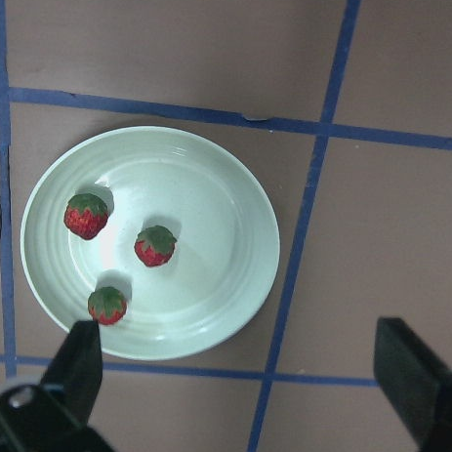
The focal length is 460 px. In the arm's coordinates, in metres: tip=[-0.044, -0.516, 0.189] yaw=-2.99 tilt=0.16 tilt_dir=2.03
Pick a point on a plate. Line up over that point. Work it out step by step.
Plate: pixel (164, 176)
Going straight down, the gripper lands at: (211, 176)
Gap right in the image ≈ -0.035 m
Gap up in the image ≈ 0.000 m
Image right, in the arm's axes = (cos(yaw), sin(yaw)) = (cos(-2.99), sin(-2.99)) = (-0.989, -0.151)
Image up, in the arm's axes = (-sin(yaw), cos(yaw)) = (0.151, -0.989)
Move = gap right × image right + gap up × image up = -0.035 × (-0.989, -0.151) + 0.000 × (0.151, -0.989) = (0.035, 0.005) m
New position = tip + move = (-0.044, -0.516) + (0.035, 0.005) = (-0.009, -0.511) m
Length of the move = √(0.035² + 0.005²) = 0.035 m
Already lined up (within 0.02 m)? 0.035 ≥ 0.02, so no
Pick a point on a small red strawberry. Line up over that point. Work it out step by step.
Small red strawberry: pixel (86, 214)
Going straight down, the gripper lands at: (211, 176)
Gap right in the image ≈ -0.091 m
Gap up in the image ≈ -0.019 m
Image right, in the arm's axes = (cos(yaw), sin(yaw)) = (cos(-2.99), sin(-2.99)) = (-0.989, -0.151)
Image up, in the arm's axes = (-sin(yaw), cos(yaw)) = (0.151, -0.989)
Move = gap right × image right + gap up × image up = -0.091 × (-0.989, -0.151) + (-0.019) × (0.151, -0.989) = (0.087, 0.033) m
New position = tip + move = (-0.044, -0.516) + (0.087, 0.033) = (0.043, -0.483) m
Length of the move = √(0.087² + 0.033²) = 0.093 m
Already lined up (within 0.02 m)? 0.093 ≥ 0.02, so no
